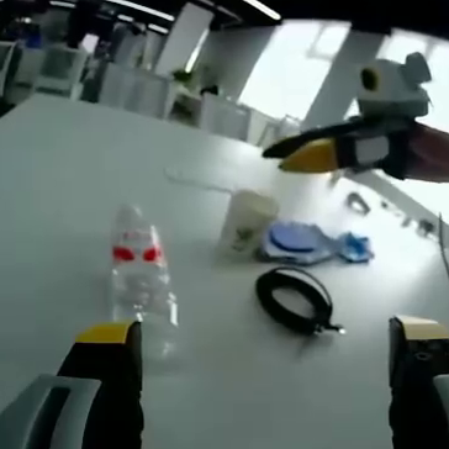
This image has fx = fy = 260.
(1) Pulling a string tight with the bottle located at (143, 299) as the anchor and the paper cup located at (253, 210) as the far end, which way does it stretch in the image, right or left?
A: left
B: right
Solution: B: right
(2) To push the bottle located at (143, 299) away from the paper cup located at (253, 210), which side of the bottle located at (143, 299) does my hand go on, right or left, from the camera's view?
A: right
B: left
Solution: A: right
(3) Suppose a depth-based mist overlay is applied to the picture. Which of the bottle located at (143, 299) or the paper cup located at (253, 210) would be hidden less by the mist?
A: the paper cup
B: the bottle
Solution: B: the bottle
